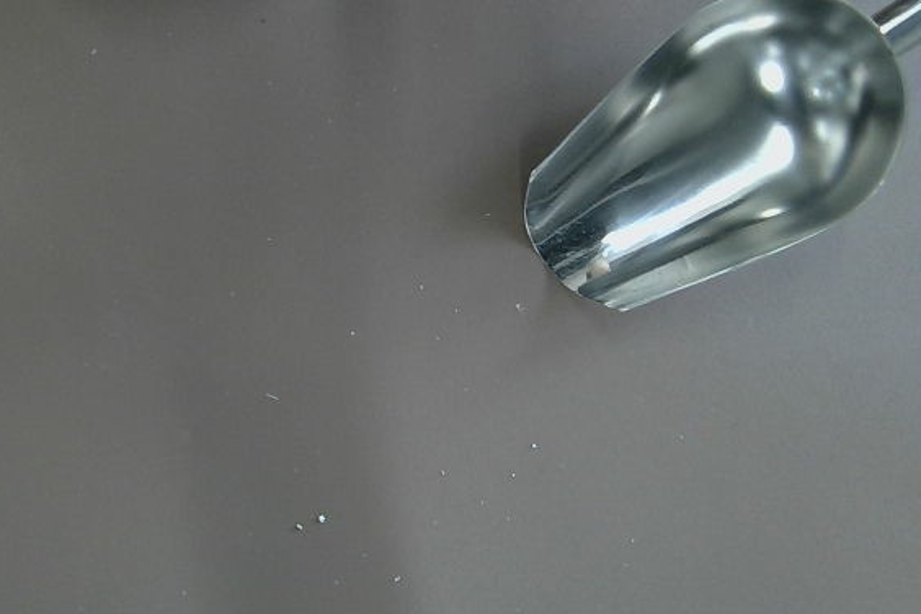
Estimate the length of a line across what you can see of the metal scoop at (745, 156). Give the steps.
True size ≈ 9.8 cm
Opposite edges: (686, 24), (785, 246)
Apparent size = √((785 - 686)² + (246 - 24)²) = 243 px
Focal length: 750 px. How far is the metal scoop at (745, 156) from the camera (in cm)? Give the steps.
Distance = focal length · true size / apparent size = 750 · 9.8 / 243 = 30.2 cm
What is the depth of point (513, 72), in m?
0.330
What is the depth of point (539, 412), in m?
0.338
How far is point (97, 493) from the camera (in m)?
0.349
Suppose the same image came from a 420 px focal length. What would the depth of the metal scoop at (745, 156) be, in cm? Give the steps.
Distance = focal length · true size / apparent size = 420 · 9.8 / 243 = 16.9 cm
